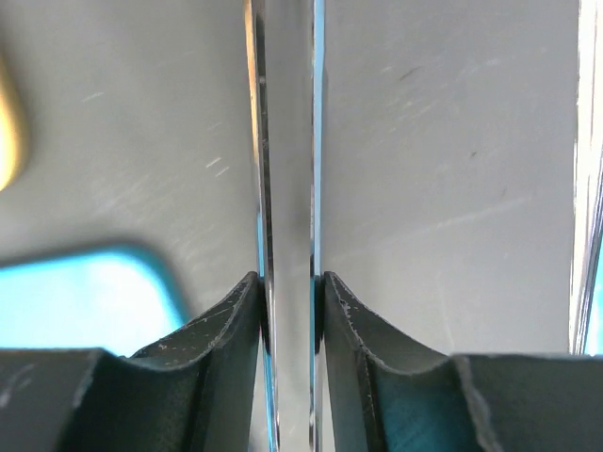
In camera coordinates, point x=48, y=81 has a depth of 0.15 metres.
The range from the camera to point x=114, y=350 is 0.21 metres.
Measured from the camera, point x=137, y=56 is 0.14 metres away.
Comparing point x=431, y=40 and point x=351, y=415, the more distant object is point x=431, y=40.
Along the camera's viewing axis, point x=236, y=320 is 0.09 metres out.
The camera's distance to point x=517, y=30 comes out to 0.13 metres.
